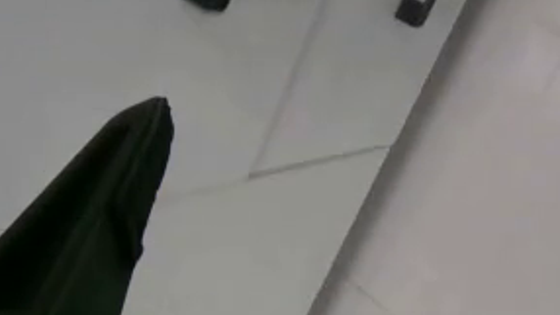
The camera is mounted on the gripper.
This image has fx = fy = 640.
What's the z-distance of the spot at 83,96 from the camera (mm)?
315

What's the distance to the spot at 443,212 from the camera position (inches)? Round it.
28

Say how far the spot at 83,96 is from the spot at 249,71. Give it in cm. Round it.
10

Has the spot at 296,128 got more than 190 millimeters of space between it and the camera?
Yes

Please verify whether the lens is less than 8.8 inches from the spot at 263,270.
No

